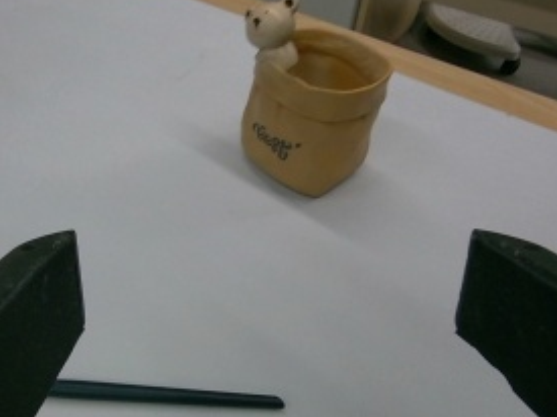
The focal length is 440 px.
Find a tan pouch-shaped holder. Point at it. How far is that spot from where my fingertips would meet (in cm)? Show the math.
Where the fingertips would meet: pixel (264, 248), depth ≈ 11.2 cm
Tan pouch-shaped holder: pixel (312, 106), depth ≈ 23.4 cm
Forward = object depth - fingertip depth = 23.4 - 11.2 = 12.2 cm
Right of the fingertips ≈ 3.5 cm
Down from the fingertips ≈ -6.8 cm
Distance = sqrt(forward^2 + right^2 + down^2) = sqrt(12.2^2 + 3.5^2 + (-6.8)^2) = 14.4 cm
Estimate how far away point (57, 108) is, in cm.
34.2
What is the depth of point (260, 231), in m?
0.261
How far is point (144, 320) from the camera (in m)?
0.218
